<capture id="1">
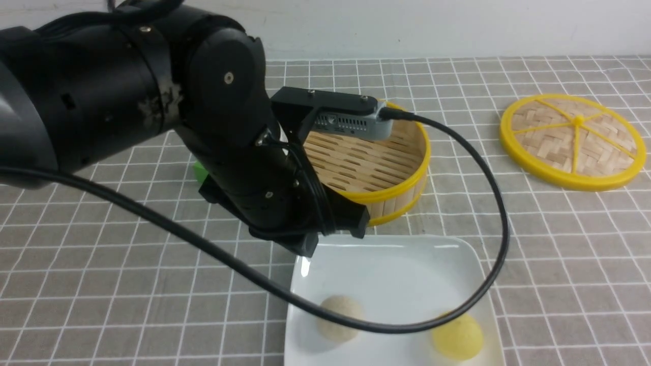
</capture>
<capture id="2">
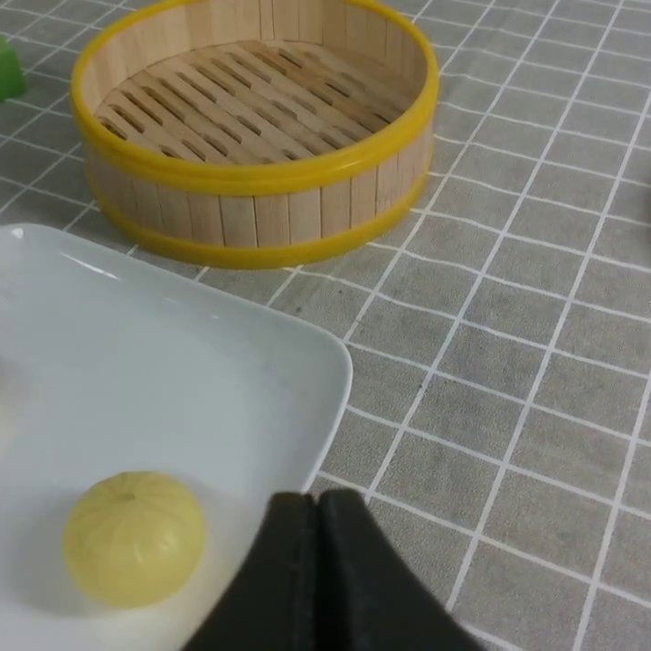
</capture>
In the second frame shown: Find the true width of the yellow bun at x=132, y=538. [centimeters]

5.4 cm

